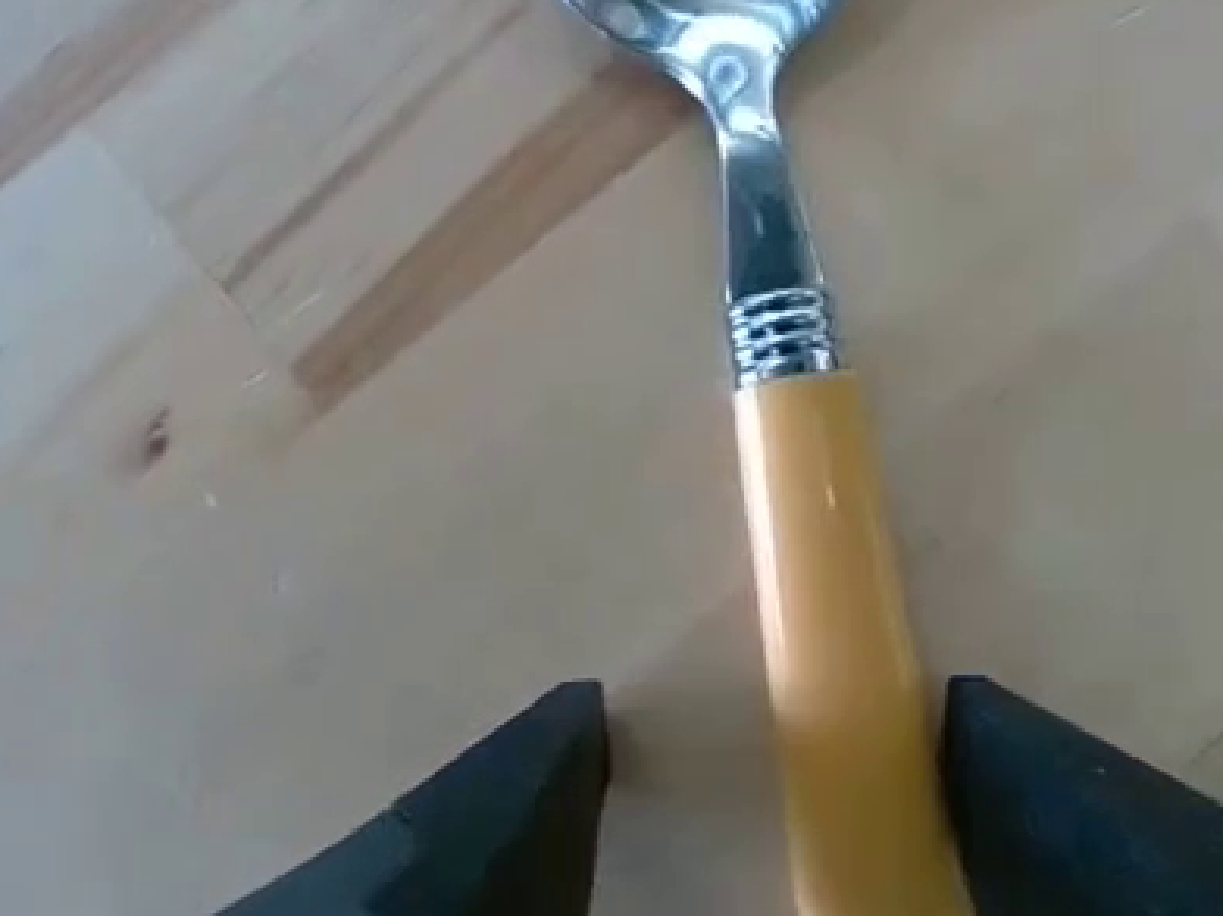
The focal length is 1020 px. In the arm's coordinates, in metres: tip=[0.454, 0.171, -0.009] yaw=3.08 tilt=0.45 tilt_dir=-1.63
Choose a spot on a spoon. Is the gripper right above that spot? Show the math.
Spoon: pixel (799, 451)
Spot straight below the gripper: (785, 729)
Gap right in the image ≈ 0.000 m
Gap up in the image ≈ 0.028 m
Image right, in the arm's axes = (cos(yaw), sin(yaw)) = (cos(3.08), sin(3.08)) = (-0.998, 0.062)
Image up, in the arm's axes = (-sin(yaw), cos(yaw)) = (-0.062, -0.998)
Move = gap right × image right + gap up × image up = 0.000 × (-0.998, 0.062) + 0.028 × (-0.062, -0.998) = (-0.002, -0.028) m
New position = tip + move = (0.454, 0.171) + (-0.002, -0.028) = (0.452, 0.143) m
Length of the move = √((-0.002)² + (-0.028)²) = 0.028 m
Lined up (within 0.02 m)? 0.028 ≥ 0.02, so no
